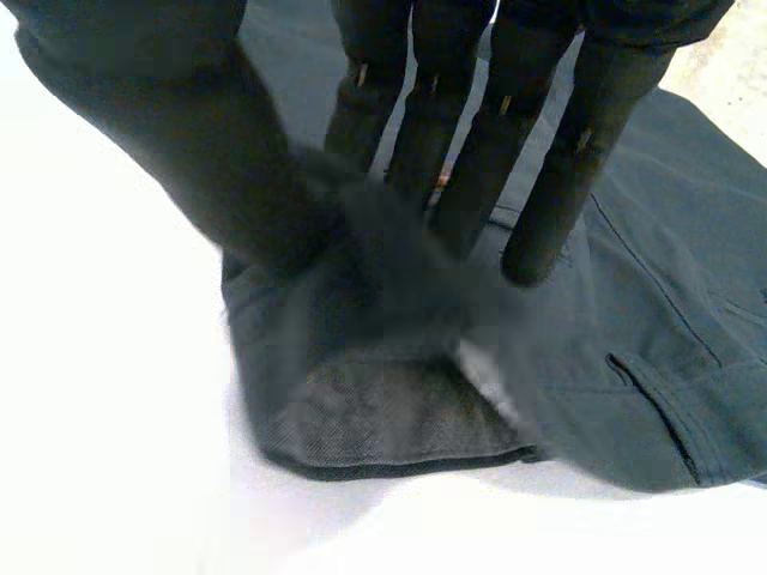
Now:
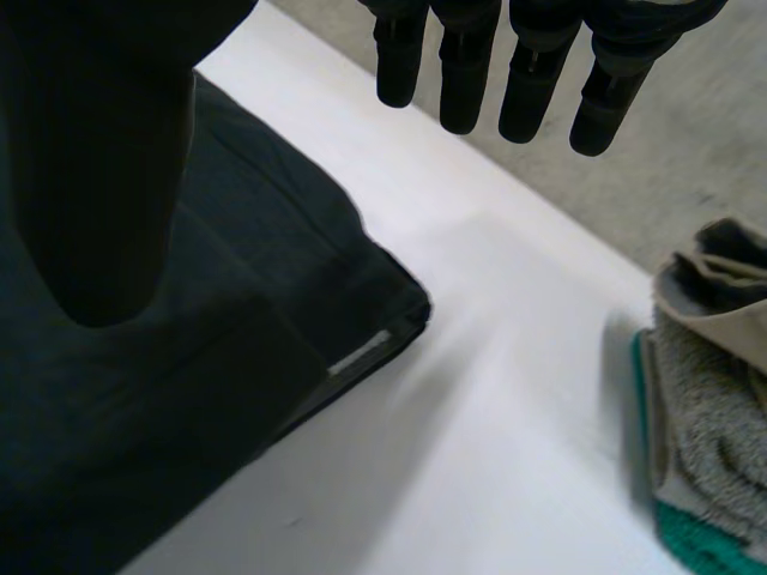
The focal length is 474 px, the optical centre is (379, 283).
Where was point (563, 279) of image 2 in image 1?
out of view
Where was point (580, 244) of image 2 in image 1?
out of view
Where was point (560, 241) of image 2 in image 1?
out of view
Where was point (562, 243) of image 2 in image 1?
out of view
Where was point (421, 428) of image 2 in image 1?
out of view
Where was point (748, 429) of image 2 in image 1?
out of view
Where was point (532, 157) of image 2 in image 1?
out of view
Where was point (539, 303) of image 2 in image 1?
out of view
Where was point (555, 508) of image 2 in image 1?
out of view
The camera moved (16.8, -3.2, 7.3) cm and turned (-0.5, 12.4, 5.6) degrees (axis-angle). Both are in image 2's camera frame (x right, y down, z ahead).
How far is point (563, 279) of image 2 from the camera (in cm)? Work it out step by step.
Same point in image 1: out of view, so can't triangulate
Depth by eye ≈ 44.0 cm
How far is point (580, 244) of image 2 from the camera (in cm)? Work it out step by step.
Same point in image 1: out of view, so can't triangulate
Depth by eye ≈ 54.7 cm
